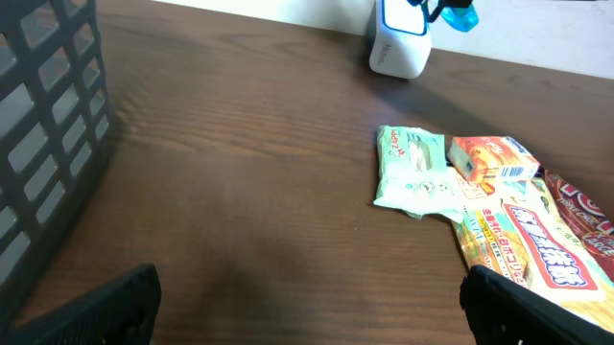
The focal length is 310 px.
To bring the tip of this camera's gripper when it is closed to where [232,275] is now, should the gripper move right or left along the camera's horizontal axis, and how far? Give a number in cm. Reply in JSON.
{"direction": "left", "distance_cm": 5.5}

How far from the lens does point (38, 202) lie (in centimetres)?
17.6

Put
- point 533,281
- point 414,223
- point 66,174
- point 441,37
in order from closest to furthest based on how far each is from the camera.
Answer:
1. point 66,174
2. point 533,281
3. point 414,223
4. point 441,37

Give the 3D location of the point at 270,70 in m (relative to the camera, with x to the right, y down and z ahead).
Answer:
(-0.053, -0.142, 0.430)

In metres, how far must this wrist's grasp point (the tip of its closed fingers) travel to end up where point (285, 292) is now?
0.144

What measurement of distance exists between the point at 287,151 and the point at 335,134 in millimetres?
69

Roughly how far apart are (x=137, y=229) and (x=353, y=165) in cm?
21.2

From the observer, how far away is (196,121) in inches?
13.01

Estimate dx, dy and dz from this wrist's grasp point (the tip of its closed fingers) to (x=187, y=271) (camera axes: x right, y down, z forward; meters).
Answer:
(-0.086, 0.037, 0.128)

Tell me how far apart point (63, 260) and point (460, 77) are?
60.5 cm

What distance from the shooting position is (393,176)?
0.984 feet

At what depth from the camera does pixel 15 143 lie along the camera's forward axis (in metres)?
0.150

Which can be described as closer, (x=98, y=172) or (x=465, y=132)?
(x=98, y=172)

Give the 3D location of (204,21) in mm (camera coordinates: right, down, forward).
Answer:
(-164, -240, 489)

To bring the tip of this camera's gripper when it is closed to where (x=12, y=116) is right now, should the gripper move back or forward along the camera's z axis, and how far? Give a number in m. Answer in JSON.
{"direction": "forward", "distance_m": 0.053}

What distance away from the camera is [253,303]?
0.218 metres

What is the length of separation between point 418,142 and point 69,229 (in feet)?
1.050

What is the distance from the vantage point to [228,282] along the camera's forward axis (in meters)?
0.224

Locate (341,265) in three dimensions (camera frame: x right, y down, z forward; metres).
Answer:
(0.026, 0.075, 0.253)

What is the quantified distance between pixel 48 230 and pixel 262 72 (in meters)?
0.304

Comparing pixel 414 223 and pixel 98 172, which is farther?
pixel 414 223

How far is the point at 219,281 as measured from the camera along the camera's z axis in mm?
223

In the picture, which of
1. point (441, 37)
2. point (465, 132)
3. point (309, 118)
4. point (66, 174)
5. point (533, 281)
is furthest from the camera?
point (441, 37)

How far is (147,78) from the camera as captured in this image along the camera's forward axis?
1.185ft

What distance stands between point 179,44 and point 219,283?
34.6 centimetres

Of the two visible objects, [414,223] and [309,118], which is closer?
[414,223]

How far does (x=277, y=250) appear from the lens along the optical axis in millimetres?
250
